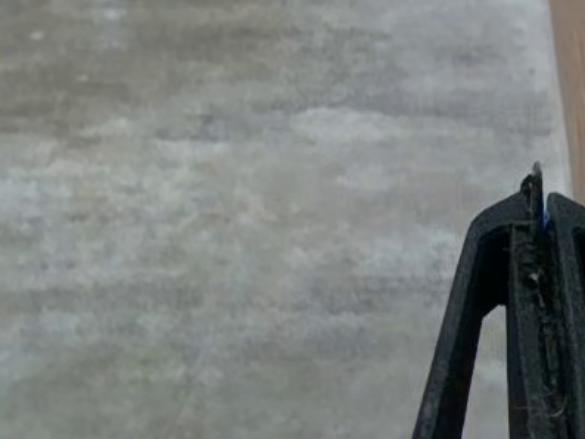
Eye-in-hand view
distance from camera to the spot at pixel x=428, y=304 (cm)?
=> 110 centimetres
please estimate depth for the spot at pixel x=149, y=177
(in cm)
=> 132 centimetres
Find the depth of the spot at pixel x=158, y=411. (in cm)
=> 104 centimetres
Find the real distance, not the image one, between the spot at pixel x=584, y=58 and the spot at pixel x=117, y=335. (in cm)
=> 79 centimetres
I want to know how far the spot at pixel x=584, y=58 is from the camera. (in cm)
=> 142 centimetres
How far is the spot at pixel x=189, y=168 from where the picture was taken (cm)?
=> 132 centimetres
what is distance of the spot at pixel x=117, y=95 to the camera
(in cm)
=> 146 centimetres
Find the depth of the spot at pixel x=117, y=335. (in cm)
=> 113 centimetres
